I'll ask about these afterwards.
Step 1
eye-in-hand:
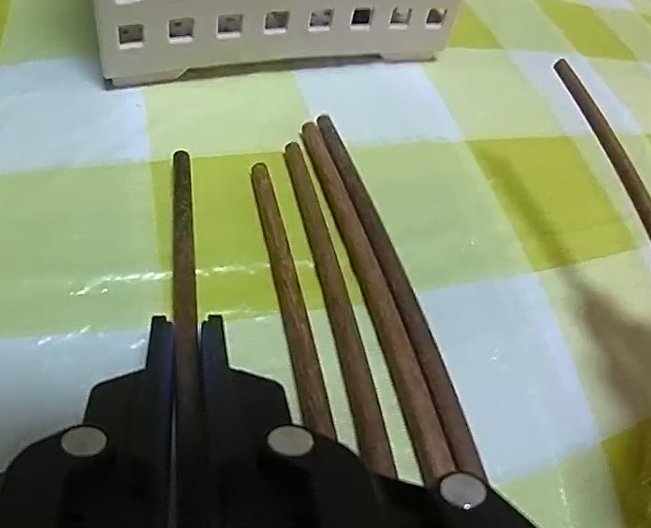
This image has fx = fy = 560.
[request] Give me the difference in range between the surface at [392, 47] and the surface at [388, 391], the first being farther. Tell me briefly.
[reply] Estimated 0.068 meters.
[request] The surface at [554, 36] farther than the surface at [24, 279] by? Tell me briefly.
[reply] Looks like 0.135 meters.
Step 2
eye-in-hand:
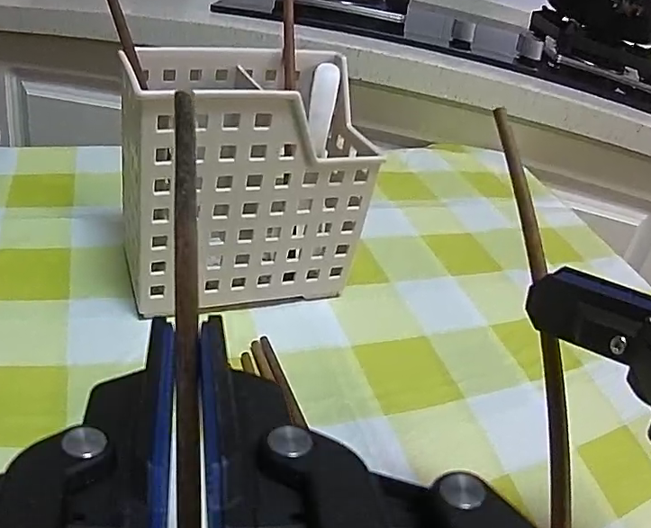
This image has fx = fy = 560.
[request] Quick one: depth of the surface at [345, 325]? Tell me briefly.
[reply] That's 0.362 meters.
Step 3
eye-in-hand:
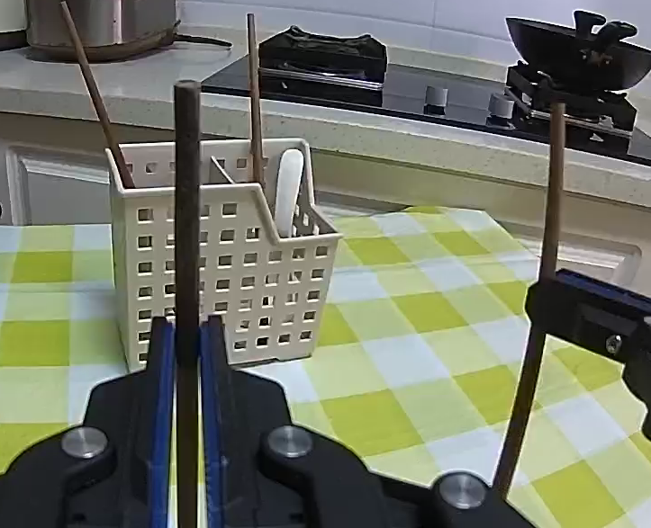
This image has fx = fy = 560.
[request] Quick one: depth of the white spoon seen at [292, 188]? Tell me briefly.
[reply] Roughly 0.399 meters.
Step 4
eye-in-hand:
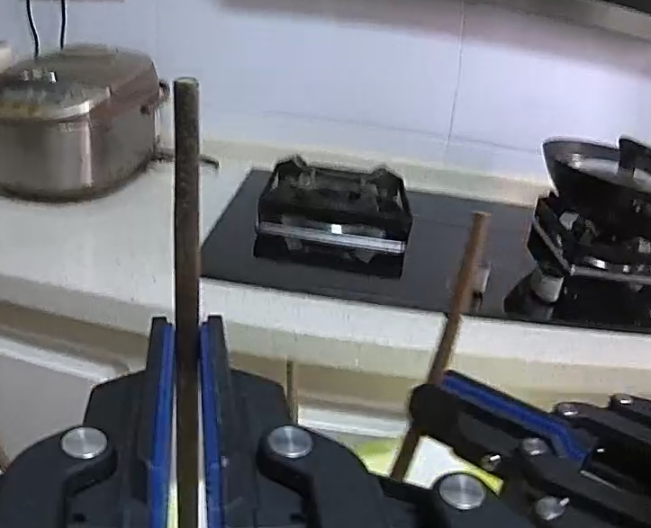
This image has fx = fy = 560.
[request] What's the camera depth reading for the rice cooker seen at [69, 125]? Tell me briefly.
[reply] Somewhere near 0.703 meters.
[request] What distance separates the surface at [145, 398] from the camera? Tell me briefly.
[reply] It's 0.091 meters away.
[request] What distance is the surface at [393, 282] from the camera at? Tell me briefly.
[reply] Estimated at 0.670 meters.
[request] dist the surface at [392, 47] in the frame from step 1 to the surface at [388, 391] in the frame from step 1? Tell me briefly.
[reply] Around 0.134 meters.
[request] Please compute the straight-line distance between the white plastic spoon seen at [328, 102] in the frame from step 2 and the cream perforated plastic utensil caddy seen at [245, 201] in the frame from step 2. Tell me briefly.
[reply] The distance is about 0.095 meters.
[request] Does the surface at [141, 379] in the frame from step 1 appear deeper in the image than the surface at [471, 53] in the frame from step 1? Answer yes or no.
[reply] No.
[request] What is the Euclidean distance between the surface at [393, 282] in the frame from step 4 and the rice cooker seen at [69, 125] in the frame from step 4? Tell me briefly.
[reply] I get 0.490 meters.
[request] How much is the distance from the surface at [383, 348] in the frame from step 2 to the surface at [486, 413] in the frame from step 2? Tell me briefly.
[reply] Roughly 0.079 meters in a straight line.
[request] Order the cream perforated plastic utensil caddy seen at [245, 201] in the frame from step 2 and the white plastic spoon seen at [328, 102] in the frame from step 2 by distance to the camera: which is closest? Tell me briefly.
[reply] That would be the cream perforated plastic utensil caddy.
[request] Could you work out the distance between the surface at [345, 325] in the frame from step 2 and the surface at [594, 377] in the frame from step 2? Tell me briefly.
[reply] Straight line: 0.190 meters.
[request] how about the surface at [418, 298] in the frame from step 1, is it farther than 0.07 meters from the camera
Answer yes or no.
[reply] Yes.
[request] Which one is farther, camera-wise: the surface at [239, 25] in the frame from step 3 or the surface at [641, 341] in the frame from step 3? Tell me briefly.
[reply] The surface at [239, 25] in the frame from step 3, by depth.
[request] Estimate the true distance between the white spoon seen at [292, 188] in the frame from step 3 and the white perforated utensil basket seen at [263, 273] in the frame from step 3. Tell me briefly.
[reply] Best guess: 0.075 meters.
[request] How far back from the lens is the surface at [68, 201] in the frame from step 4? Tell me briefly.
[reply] About 0.763 meters.
